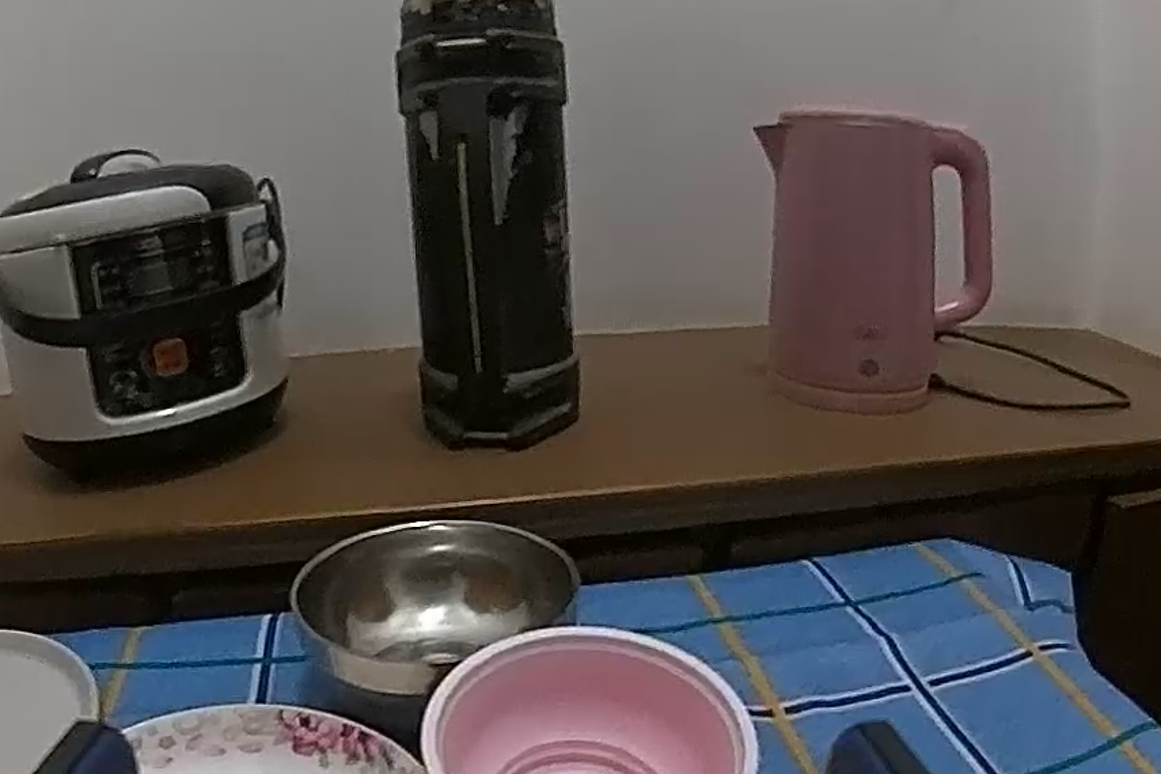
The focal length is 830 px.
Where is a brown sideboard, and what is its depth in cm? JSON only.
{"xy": [640, 448], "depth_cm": 54.2}
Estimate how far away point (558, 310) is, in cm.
55.0
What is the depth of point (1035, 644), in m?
0.371
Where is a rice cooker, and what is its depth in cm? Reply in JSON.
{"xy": [137, 319], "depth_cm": 48.7}
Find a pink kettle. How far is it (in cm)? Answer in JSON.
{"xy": [877, 258], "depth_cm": 55.7}
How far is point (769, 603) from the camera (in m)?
0.440
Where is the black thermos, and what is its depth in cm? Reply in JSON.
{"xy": [490, 204], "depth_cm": 48.3}
